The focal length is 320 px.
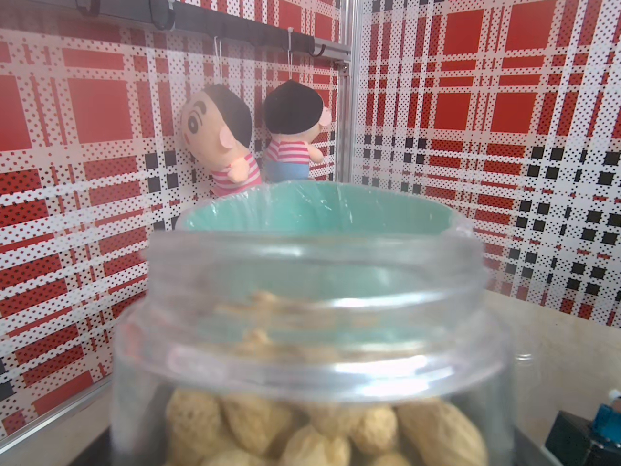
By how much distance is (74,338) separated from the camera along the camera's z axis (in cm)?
45.6

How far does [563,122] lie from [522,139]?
68mm

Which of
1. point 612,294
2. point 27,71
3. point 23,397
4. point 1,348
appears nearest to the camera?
point 27,71

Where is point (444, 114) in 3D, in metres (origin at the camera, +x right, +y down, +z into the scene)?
(0.297, -0.246, 0.714)

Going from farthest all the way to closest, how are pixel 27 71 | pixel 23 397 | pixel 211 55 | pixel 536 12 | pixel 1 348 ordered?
pixel 536 12, pixel 211 55, pixel 23 397, pixel 1 348, pixel 27 71

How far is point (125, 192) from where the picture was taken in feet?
1.520

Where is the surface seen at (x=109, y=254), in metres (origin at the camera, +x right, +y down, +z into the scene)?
(-0.293, 0.029, 0.467)

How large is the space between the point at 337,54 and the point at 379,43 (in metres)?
0.113

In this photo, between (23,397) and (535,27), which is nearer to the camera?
(23,397)

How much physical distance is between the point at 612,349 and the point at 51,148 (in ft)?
2.794

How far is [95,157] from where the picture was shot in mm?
419

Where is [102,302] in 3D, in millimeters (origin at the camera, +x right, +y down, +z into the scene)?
(-308, 97, 476)

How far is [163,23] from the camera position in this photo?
399 millimetres

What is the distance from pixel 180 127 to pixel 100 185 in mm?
132

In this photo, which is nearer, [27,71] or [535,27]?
[27,71]

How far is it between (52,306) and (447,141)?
77.1cm

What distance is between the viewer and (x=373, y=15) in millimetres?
745

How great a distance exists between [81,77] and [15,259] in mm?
218

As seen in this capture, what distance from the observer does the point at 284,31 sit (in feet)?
1.872

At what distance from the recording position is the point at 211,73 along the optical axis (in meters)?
0.524

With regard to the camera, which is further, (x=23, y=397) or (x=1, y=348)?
(x=23, y=397)

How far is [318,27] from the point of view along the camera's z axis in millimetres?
697

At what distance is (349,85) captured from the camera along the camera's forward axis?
79.3cm
